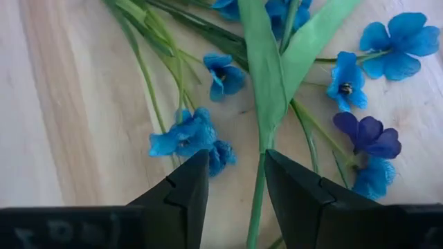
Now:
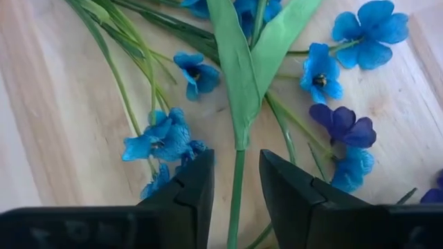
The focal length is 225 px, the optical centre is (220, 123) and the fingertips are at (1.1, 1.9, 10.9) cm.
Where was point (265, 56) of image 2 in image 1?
[294, 61]
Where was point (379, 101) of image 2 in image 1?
[404, 113]
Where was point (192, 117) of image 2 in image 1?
[215, 118]
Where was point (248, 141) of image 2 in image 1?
[272, 144]
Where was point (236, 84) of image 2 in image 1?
[263, 87]
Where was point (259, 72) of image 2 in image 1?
[287, 77]
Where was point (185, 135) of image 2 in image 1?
[212, 135]
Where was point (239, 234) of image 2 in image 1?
[258, 235]
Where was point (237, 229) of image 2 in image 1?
[257, 231]
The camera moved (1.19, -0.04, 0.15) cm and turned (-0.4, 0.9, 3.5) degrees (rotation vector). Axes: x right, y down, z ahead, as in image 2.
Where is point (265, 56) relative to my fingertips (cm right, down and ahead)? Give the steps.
In image 1: (294, 61)
Lens distortion: small
Without the rotation = (294, 61) rotated by (0.4, -0.9, -3.5) degrees = (286, 55)
Parallax in x = 286 - 265 = 21 px
Pixels from centre = 286 - 220 = 66 px
Depth = (focal length * move right - pixels from centre * move ahead) / parallax = (225 * 1.19 - 66 * 0.15) / 21 = (267.75 - 9.9) / 21 = 257.85 / 21 = 12.3 cm
Right of the camera = (x - centre x) * depth / focal length = (265 - 220) * 12.3 / 225 = 2.5 cm
Down from the camera = (y - centre y) * depth / focal length = (56 - 123) * 12.3 / 225 = -3.7 cm
From the fingertips = (right, down, depth) - fingertips = (2.5, -3.7, 12.3) - (1.1, 1.9, 10.9) = (1.4, -5.6, 1.4) cm
If I closed now, would that point be between the fingertips? no
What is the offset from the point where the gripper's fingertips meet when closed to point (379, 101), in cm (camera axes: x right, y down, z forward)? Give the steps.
In image 1: (404, 113)
Lens distortion: small
Without the rotation = (404, 113) rotated by (0.4, -0.9, -3.5) degrees = (397, 101)
Parallax in x = 397 - 379 = 18 px
Pixels from centre = 397 - 220 = 177 px
Depth = (focal length * move right - pixels from centre * move ahead) / parallax = (225 * 1.19 - 177 * 0.15) / 18 = (267.75 - 26.55) / 18 = 241.2 / 18 = 13.4 cm
Right of the camera = (x - centre x) * depth / focal length = (379 - 220) * 13.4 / 225 = 9.5 cm
Down from the camera = (y - centre y) * depth / focal length = (101 - 123) * 13.4 / 225 = -1.3 cm
From the fingertips = (right, down, depth) - fingertips = (9.5, -1.3, 13.4) - (1.1, 1.9, 10.9) = (8.4, -3.2, 2.5) cm
If I closed now, would that point be between the fingertips? no
